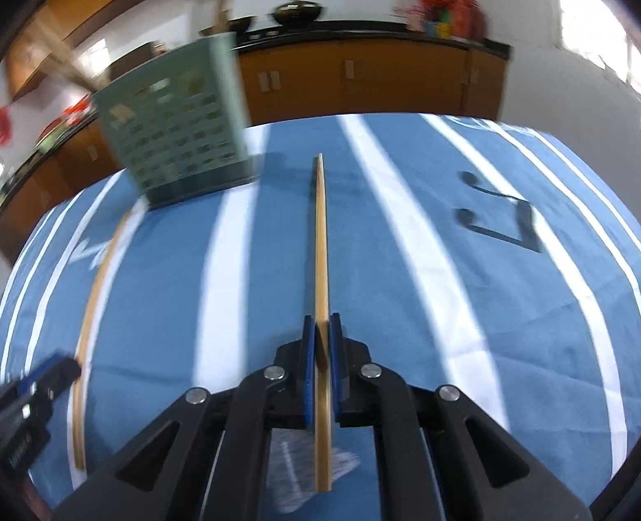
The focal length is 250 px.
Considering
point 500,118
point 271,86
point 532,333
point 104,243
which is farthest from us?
point 500,118

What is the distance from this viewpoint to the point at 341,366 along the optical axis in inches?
3.22

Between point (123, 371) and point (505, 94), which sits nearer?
point (123, 371)

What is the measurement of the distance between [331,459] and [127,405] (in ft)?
0.40

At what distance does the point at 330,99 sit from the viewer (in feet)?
3.77

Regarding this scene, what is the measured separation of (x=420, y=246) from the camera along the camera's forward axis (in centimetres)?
16.0

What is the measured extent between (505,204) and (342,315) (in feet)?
0.60

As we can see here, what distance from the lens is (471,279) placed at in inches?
5.51

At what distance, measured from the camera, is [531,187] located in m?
0.20

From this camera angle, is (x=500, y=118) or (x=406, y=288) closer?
(x=406, y=288)

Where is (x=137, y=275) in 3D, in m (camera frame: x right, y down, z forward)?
(-0.148, 0.012, 0.166)

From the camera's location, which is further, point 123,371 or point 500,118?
point 500,118

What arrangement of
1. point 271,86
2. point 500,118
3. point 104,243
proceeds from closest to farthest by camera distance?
point 104,243, point 271,86, point 500,118

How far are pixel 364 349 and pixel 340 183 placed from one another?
0.15 metres

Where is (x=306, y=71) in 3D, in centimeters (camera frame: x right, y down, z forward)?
(-6.9, -94.0, 100.6)

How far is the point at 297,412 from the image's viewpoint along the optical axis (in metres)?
0.06

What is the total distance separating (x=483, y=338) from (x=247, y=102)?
4.476 ft

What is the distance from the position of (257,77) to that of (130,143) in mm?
1150

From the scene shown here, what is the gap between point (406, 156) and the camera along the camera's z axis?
237 millimetres

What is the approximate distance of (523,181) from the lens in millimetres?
209

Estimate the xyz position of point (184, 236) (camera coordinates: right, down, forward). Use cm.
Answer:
(-11.3, -2.0, 18.8)

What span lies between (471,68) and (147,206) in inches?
69.16

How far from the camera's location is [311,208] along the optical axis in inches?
7.55
